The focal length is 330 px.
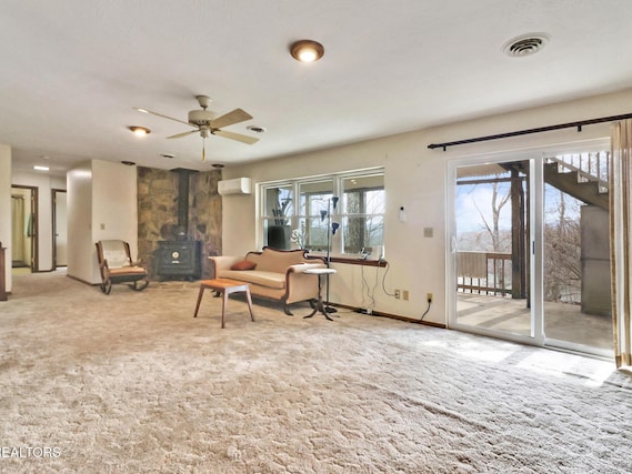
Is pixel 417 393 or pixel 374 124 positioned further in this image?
pixel 374 124

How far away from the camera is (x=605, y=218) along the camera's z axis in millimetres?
3162

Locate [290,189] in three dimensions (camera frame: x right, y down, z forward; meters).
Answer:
(-0.46, -0.86, 5.90)

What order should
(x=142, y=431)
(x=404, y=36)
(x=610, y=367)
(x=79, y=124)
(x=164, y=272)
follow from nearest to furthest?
(x=142, y=431) < (x=404, y=36) < (x=610, y=367) < (x=79, y=124) < (x=164, y=272)

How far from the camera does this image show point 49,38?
2.16 meters

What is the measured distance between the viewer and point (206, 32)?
2.11 metres

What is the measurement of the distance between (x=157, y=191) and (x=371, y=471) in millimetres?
7031

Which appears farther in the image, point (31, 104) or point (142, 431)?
point (31, 104)

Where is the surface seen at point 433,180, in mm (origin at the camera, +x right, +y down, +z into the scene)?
(1437, -692, 4011)

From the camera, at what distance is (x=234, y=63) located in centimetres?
250

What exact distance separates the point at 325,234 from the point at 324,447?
3.83 m

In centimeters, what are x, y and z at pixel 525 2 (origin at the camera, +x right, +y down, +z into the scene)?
(116, -129, 181)

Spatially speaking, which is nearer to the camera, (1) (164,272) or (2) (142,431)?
(2) (142,431)

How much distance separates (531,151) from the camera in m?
3.35

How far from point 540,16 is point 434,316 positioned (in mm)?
3067

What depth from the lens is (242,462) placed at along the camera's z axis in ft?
5.10

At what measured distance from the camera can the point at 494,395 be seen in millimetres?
2235

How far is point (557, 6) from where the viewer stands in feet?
5.99

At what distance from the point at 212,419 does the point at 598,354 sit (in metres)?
3.37

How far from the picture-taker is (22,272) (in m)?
8.08

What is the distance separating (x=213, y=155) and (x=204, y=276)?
2.91 metres

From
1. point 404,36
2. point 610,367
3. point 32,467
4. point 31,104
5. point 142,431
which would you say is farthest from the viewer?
point 31,104

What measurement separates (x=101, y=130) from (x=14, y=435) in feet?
12.0
